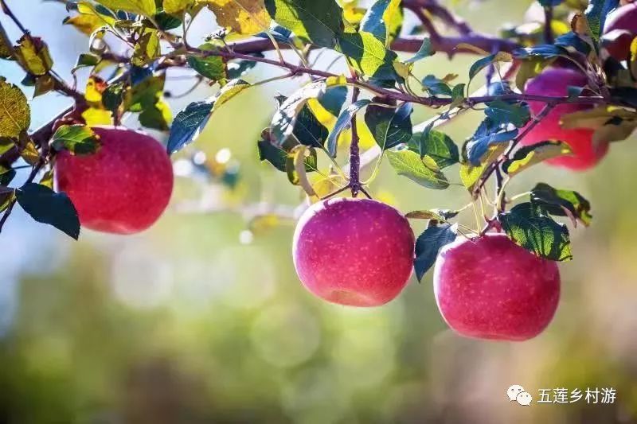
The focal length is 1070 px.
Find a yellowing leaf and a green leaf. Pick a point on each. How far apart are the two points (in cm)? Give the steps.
Yellowing leaf: pixel (302, 169), depth ≈ 62.3 cm
Green leaf: pixel (200, 116), depth ≈ 62.4 cm
Gap in the image plane ≈ 6.7 cm
Depth gap = 62.4 − 62.3 = 0.1 cm
Straight-line distance = √(gap in the image plane² + depth gap²) = √(6.7² + 0.1²) = 6.7 cm
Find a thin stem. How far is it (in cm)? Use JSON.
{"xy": [354, 152], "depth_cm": 64.6}
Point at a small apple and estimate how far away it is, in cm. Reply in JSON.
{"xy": [495, 288], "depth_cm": 69.2}
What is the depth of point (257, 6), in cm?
63.9
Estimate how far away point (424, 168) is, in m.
0.664
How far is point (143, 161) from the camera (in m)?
0.743
